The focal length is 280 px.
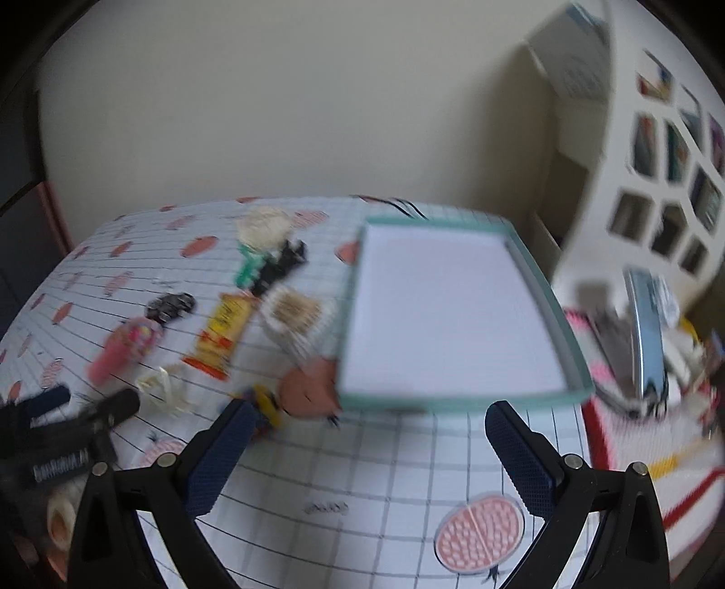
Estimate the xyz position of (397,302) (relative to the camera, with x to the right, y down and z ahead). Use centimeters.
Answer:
(3.3, -1.9, 30.7)

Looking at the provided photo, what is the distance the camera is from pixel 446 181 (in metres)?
0.53

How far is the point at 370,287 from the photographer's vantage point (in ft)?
1.06

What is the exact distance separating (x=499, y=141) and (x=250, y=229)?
0.51 m

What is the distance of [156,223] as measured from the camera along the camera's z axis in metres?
0.52

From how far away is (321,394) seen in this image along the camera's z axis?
0.23 metres

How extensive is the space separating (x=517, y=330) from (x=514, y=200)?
41.0 cm

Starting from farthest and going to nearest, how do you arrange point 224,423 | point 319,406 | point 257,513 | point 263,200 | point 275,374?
point 263,200 → point 275,374 → point 319,406 → point 257,513 → point 224,423

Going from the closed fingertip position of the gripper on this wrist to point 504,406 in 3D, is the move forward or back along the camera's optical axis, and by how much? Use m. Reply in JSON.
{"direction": "back", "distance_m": 0.037}

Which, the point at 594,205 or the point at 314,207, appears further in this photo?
the point at 314,207

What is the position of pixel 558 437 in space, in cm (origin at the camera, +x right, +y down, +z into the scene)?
(17.1, 10.6, 19.1)

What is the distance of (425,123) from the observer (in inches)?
17.70

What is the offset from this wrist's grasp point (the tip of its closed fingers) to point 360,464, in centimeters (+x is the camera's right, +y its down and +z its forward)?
(-0.6, 7.1, 5.9)

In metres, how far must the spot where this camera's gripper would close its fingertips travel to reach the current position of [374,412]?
0.10

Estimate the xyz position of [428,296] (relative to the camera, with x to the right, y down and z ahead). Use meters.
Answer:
(0.069, -0.026, 0.313)

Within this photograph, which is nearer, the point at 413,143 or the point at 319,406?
the point at 319,406

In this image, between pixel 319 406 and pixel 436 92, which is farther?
pixel 436 92

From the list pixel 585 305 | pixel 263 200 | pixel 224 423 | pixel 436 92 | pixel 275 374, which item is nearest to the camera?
pixel 224 423

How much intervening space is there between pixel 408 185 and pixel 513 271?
32.2cm

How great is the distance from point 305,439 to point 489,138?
602mm

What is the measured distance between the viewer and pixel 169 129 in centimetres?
46.9

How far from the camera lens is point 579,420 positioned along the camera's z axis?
0.654 ft

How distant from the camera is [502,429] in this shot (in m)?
0.09

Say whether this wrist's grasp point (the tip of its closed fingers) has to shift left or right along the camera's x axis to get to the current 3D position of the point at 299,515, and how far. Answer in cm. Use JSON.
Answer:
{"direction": "left", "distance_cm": 4.9}

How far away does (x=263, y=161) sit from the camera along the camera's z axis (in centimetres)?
54.3

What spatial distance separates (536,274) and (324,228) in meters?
0.33

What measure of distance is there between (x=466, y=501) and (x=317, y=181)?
0.64m
